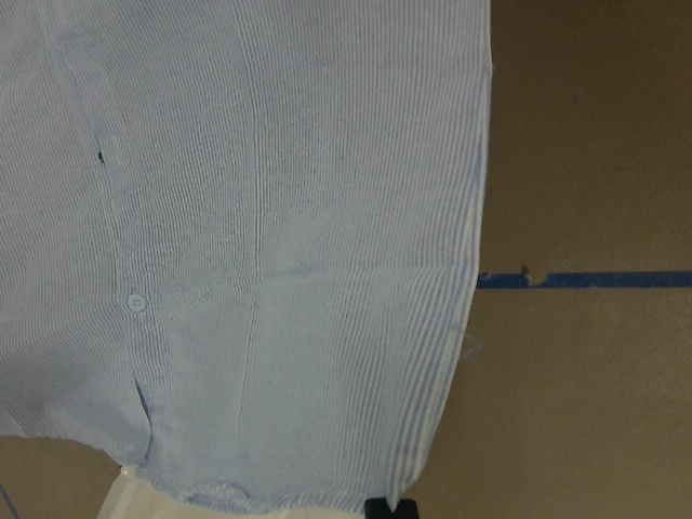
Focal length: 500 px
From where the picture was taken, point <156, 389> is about 28.1 cm away.
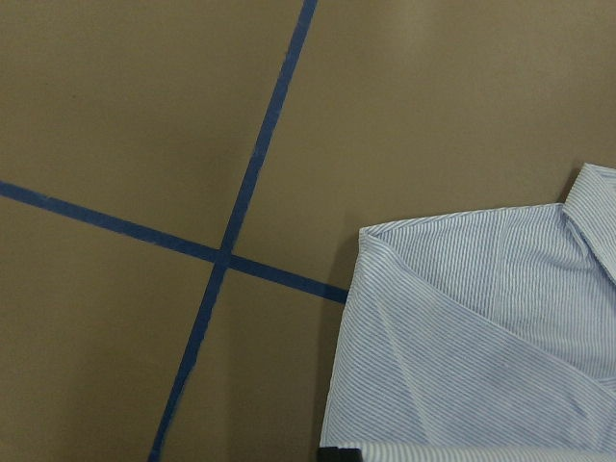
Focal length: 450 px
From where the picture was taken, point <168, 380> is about 30.6 cm away.
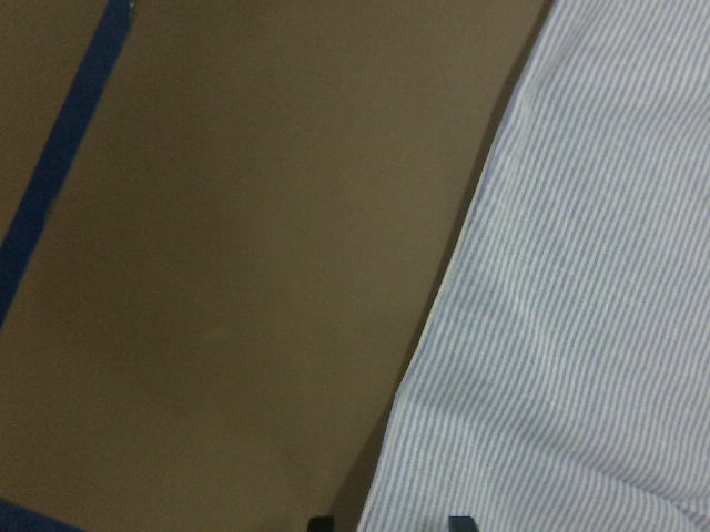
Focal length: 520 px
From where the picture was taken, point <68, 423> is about 16.1 cm away.
